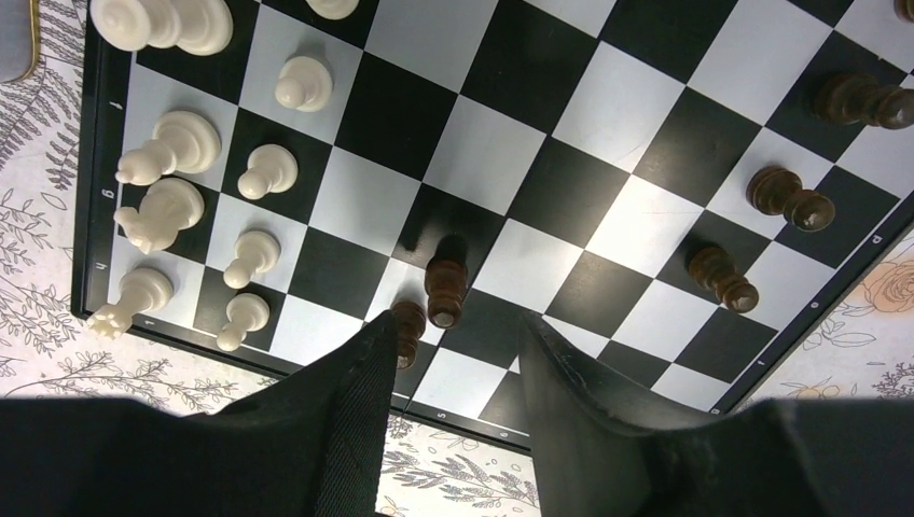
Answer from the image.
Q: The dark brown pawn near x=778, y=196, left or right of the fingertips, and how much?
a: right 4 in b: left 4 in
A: a
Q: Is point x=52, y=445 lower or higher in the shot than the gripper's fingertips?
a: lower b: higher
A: a
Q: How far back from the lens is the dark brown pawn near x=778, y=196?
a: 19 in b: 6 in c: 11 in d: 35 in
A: b
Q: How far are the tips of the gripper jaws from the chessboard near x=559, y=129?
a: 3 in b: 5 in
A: a
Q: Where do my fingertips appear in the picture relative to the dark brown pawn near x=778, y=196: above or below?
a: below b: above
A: a
